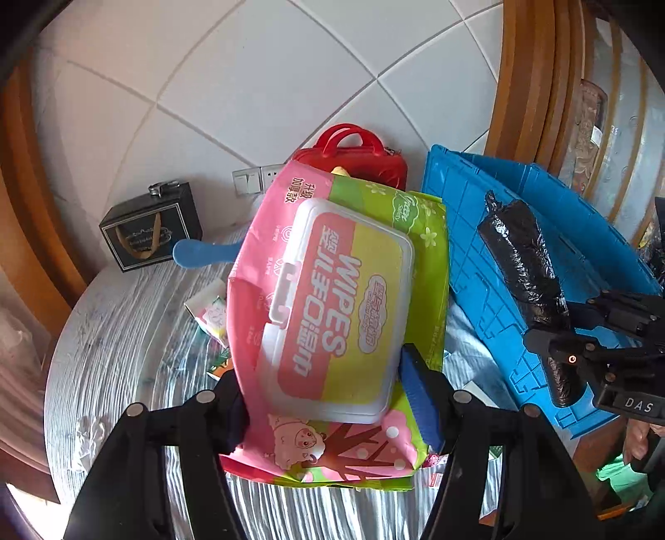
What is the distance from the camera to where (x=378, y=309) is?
109mm

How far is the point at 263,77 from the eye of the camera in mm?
484

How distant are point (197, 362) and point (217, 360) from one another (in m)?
0.046

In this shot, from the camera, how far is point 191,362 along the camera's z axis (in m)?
0.427

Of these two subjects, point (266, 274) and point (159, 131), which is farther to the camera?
point (159, 131)

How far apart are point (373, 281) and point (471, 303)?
43.3 centimetres

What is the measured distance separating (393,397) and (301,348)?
0.050m

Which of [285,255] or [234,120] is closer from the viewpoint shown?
[285,255]

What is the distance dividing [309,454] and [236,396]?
4.1 centimetres

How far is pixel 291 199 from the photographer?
11.5 cm

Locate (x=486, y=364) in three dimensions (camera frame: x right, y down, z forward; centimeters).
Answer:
(31.4, 17.3, 43.4)

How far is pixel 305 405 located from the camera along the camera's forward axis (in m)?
0.091

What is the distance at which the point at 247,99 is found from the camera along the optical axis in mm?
509

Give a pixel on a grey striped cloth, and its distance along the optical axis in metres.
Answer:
(125,353), 0.424 metres

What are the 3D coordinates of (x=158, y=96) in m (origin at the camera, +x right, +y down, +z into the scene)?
(-0.420, -0.440, 0.384)

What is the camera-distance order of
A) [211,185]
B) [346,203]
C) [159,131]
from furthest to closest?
[211,185]
[159,131]
[346,203]

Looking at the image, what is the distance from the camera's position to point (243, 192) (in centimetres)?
67.4

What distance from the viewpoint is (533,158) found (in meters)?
0.610
